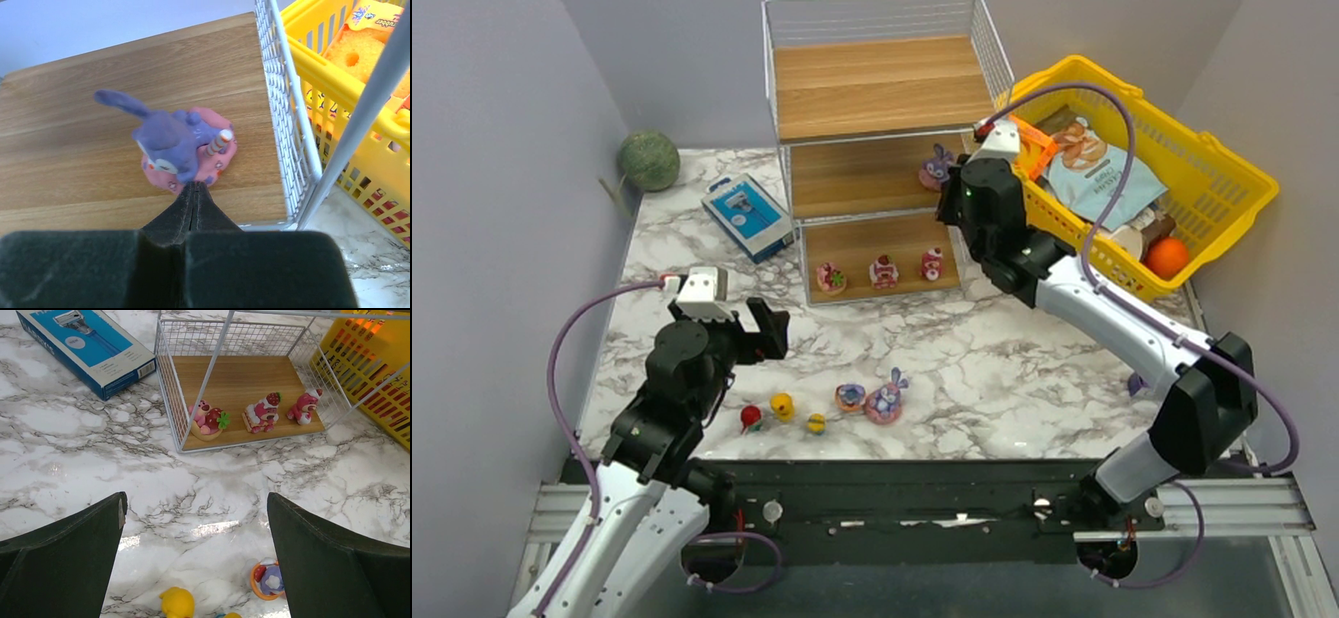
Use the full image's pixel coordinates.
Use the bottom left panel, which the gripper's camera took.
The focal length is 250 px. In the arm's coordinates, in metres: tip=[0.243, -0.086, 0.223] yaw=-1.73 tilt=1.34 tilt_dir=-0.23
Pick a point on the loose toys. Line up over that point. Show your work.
Loose toys: at (177, 602)
Where the gripper would land: (161, 548)
Offset right in the picture ≈ 0.017 m
Offset up in the picture ≈ -0.061 m
Picture right, in the arm's axes = (cos(yaw), sin(yaw)) = (cos(-1.73), sin(-1.73)) = (-0.159, -0.987)
Picture up, in the arm's axes = (-sin(yaw), cos(yaw)) = (0.987, -0.159)
Move = offset right × picture right + offset up × picture up = 0.017 × (-0.159, -0.987) + (-0.061) × (0.987, -0.159) = (-0.063, -0.007) m
New position = tip + move = (0.243, -0.086) + (-0.063, -0.007) = (0.180, -0.093) m
Distance to move = √((-0.063)² + (-0.007)²) = 0.063 m
Lined up to begin with (within 0.02 m)? 0.063 ≥ 0.02, so no
